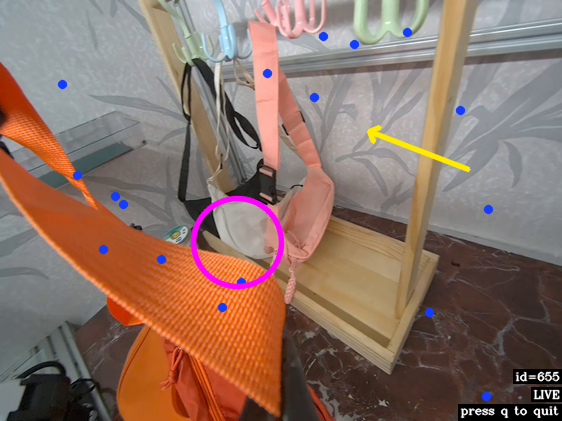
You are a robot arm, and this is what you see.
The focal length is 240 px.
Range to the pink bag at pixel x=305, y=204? 632 mm
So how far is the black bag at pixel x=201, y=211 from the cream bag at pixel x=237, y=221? 155 mm
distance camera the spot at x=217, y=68 414 mm
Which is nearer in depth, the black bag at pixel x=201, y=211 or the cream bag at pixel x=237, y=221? the cream bag
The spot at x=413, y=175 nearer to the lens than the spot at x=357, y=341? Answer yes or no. no
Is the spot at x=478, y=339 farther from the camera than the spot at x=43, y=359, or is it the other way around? the spot at x=43, y=359
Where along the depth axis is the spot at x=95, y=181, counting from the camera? 643 mm
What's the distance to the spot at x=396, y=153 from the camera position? 596 mm
